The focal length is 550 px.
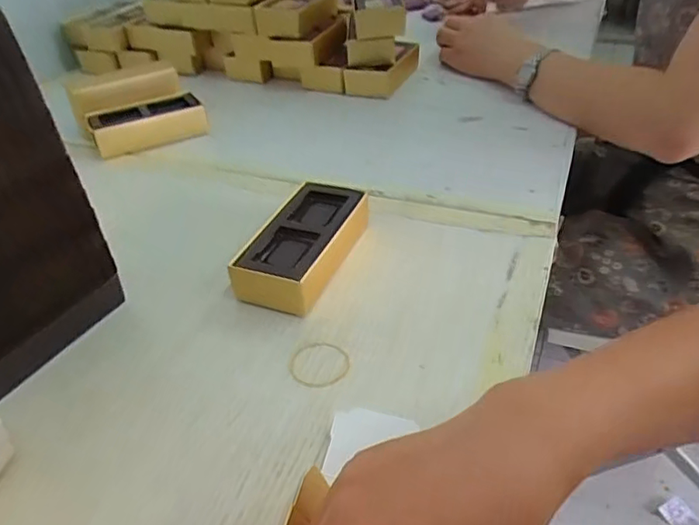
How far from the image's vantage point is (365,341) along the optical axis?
346 millimetres

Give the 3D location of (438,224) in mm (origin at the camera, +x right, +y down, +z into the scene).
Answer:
(71, -30, 434)

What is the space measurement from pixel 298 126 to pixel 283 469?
46.5 cm

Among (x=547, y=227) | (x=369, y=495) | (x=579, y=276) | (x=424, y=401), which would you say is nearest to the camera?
(x=369, y=495)

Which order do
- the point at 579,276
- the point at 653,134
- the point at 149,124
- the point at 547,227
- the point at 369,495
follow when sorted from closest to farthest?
the point at 369,495 < the point at 547,227 < the point at 653,134 < the point at 149,124 < the point at 579,276

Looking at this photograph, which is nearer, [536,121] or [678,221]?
[536,121]

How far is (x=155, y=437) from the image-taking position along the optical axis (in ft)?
0.96

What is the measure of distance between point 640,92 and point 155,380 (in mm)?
463

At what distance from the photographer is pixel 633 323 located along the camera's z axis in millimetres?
686

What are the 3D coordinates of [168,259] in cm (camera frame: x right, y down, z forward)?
(-13.8, -0.2, 41.9)

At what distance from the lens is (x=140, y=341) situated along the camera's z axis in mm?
353

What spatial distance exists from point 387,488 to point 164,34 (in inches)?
27.34

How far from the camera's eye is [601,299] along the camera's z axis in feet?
2.26

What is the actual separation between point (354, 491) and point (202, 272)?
0.24 meters

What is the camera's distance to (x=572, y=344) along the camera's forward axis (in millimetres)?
739

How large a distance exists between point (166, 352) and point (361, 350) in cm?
12.2

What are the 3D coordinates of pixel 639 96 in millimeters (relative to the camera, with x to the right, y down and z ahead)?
(258, -147, 489)

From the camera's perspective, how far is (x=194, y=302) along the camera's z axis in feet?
1.24

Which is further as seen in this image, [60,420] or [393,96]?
[393,96]

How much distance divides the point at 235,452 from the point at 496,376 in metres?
0.15

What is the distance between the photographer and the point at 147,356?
1.116 ft

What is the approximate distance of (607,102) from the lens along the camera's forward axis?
506 millimetres
